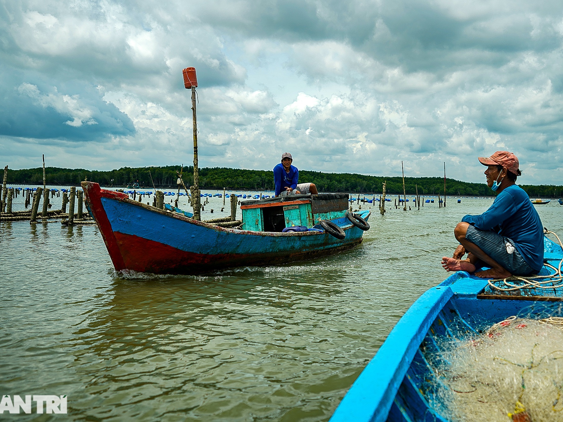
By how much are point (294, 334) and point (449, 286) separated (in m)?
2.02

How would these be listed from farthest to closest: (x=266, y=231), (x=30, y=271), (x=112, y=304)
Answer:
(x=266, y=231) → (x=30, y=271) → (x=112, y=304)

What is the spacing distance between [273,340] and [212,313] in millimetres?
1423

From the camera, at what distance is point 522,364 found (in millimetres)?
2519

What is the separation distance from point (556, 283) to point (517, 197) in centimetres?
102

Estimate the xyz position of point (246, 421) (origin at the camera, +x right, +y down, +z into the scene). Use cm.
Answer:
(-28, 169, 290)

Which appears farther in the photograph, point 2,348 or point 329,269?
point 329,269

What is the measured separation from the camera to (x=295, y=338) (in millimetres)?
4516

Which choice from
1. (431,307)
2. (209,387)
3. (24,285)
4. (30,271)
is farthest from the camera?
(30,271)

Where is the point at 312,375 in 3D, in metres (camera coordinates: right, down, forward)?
(0.31, 1.64, 3.58)

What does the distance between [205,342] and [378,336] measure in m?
2.18

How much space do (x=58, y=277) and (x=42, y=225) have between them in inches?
535

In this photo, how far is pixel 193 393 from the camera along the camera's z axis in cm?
330

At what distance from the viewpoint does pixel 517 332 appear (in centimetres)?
293

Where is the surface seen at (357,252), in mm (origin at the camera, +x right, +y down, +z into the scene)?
(2644, 1440, 12524)

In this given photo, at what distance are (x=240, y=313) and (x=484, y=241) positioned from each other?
3.54 m

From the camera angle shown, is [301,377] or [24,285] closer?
[301,377]

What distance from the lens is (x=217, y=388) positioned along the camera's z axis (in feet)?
11.1

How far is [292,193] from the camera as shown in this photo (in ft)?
35.6

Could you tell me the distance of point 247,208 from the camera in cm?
1081

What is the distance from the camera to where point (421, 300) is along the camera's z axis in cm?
309

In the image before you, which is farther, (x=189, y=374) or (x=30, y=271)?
(x=30, y=271)

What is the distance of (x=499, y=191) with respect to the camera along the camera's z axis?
474 centimetres
